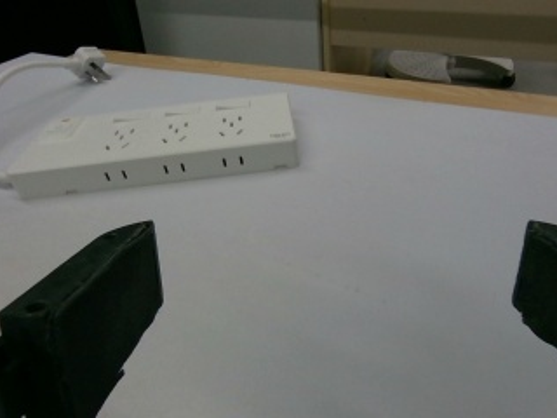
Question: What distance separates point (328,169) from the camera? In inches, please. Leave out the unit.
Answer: 11.1

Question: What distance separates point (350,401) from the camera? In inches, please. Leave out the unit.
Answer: 6.0

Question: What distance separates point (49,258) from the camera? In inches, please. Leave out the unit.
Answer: 9.5

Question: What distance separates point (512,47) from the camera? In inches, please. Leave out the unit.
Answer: 46.6

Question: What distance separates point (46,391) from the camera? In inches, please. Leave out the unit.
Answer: 2.5

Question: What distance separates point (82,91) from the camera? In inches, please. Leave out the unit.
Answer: 18.4

